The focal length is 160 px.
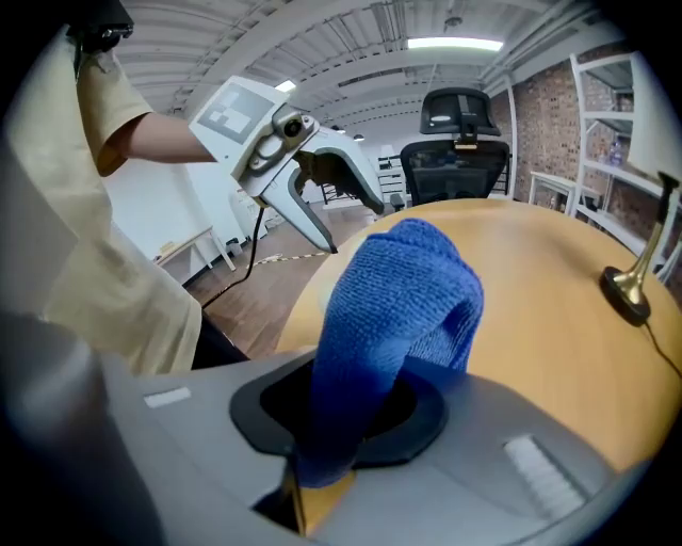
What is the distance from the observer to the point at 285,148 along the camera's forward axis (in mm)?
129

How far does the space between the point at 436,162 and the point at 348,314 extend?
779 millimetres

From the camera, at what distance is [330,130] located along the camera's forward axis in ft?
0.459

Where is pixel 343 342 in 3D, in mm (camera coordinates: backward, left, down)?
(-66, -1, 33)

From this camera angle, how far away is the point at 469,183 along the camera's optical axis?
608mm

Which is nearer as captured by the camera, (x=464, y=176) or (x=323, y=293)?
(x=323, y=293)

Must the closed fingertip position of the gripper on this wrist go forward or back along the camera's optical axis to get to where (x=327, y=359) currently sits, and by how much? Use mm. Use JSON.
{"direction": "back", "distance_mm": 38}

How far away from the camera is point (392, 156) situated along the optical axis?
2059mm

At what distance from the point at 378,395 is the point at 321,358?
0.032 m

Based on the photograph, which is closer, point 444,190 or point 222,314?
point 444,190

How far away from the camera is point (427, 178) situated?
0.637m

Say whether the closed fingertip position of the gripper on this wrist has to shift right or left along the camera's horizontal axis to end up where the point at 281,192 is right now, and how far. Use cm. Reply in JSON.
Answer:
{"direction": "left", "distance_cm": 5.2}

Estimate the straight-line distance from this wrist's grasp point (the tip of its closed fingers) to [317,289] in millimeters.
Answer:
168

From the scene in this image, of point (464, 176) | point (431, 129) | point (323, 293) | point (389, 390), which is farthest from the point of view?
point (464, 176)

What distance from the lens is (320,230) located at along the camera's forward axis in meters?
0.154

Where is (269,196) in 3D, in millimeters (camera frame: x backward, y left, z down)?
(-143, 72, -69)

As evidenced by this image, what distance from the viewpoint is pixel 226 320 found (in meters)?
1.401

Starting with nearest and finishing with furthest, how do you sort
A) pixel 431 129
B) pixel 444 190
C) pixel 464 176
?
pixel 431 129 → pixel 464 176 → pixel 444 190

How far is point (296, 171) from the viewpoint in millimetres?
141

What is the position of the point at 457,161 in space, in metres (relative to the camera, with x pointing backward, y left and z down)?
(-0.520, -0.489, -0.447)

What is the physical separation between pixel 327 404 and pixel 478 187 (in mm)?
996

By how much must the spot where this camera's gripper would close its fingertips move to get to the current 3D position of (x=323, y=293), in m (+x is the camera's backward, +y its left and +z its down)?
(-0.151, 0.024, -0.009)

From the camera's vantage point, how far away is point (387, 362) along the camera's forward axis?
61mm

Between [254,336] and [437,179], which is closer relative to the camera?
[437,179]

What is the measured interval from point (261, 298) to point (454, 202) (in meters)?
1.768

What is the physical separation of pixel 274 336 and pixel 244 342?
289 mm

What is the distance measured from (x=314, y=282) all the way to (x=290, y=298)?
1320 millimetres
